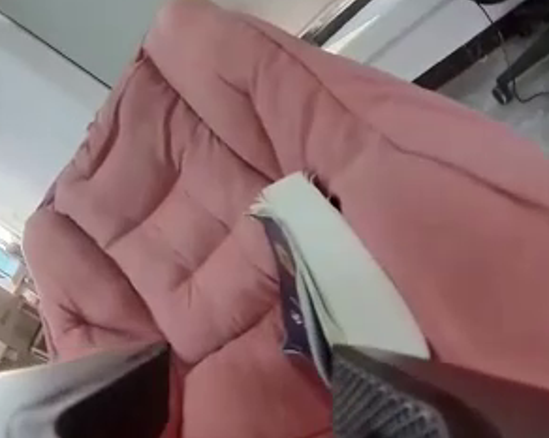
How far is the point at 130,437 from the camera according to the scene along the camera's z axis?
2.56 inches

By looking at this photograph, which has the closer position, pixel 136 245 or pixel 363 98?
pixel 363 98

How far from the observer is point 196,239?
1.537ft

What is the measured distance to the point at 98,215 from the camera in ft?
1.566

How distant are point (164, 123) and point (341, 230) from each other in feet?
1.242

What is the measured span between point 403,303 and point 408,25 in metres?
1.043

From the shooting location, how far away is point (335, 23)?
3.432ft

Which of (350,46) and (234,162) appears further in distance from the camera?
(350,46)

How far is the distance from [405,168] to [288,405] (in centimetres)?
30.3

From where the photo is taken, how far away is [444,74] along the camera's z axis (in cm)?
93.1

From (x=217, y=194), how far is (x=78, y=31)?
1.403 meters

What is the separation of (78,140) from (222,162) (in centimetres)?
140.6

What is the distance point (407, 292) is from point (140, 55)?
0.552 meters

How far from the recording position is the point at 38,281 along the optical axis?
17.10 inches

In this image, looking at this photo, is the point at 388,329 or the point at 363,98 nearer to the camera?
the point at 388,329

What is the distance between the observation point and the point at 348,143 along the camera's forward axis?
200mm

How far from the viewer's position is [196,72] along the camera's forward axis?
35.4 centimetres

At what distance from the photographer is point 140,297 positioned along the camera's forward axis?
1.566 ft

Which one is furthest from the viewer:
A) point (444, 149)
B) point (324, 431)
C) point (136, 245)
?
point (136, 245)

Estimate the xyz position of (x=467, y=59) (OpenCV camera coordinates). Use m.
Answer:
(0.725, -0.575, 0.867)

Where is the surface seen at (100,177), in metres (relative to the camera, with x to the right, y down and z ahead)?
(-0.319, -0.076, 0.459)

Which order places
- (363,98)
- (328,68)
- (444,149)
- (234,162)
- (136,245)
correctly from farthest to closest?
(136,245) → (234,162) → (328,68) → (363,98) → (444,149)

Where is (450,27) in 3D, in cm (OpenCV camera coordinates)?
(61.3, -63.6, 77.8)
